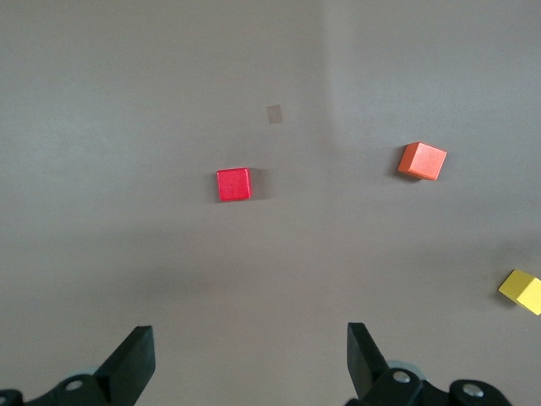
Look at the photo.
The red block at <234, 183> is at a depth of 0.530 m.
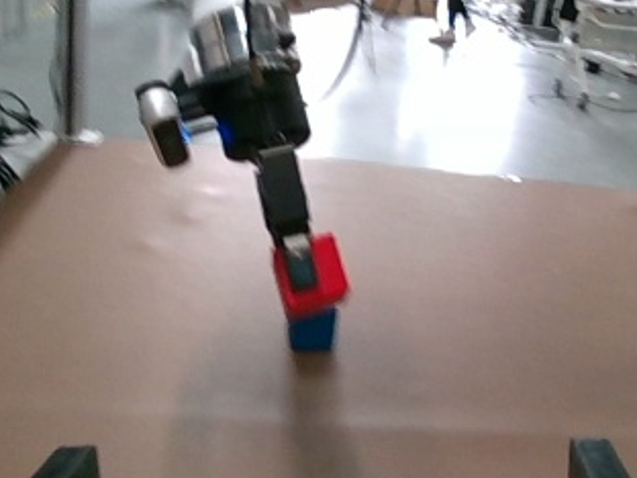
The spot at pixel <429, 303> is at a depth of 1.031 m.
